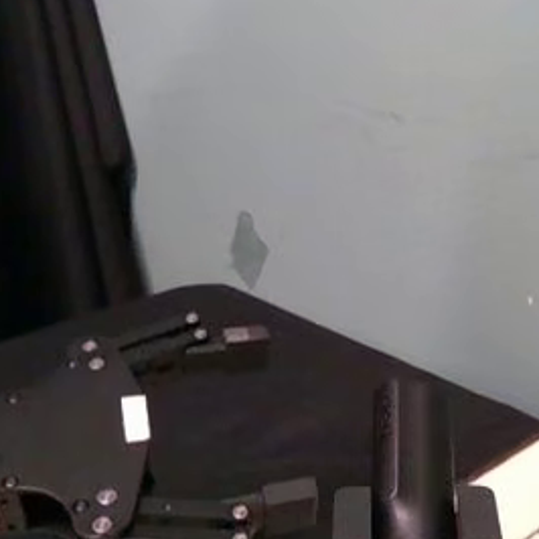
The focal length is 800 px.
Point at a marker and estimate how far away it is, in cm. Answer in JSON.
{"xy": [412, 444], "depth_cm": 16.5}
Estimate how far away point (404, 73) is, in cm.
51.1
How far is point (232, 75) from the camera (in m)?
0.657
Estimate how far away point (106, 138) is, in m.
0.819
